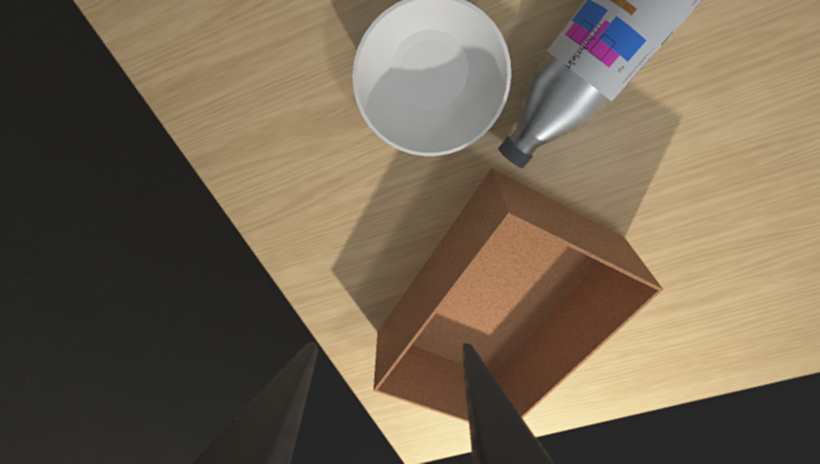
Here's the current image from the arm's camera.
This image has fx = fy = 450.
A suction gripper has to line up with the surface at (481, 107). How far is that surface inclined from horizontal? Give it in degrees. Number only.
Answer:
57
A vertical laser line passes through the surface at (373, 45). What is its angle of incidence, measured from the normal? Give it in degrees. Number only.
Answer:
59
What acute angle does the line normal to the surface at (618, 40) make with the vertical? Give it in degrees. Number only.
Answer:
15
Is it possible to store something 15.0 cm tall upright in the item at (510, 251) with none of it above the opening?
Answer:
No
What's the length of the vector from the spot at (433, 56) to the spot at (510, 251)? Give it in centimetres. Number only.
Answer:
23.3
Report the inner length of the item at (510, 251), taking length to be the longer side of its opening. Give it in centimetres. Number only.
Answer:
25.9
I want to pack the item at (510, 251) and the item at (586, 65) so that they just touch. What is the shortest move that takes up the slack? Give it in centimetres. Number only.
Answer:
2.6
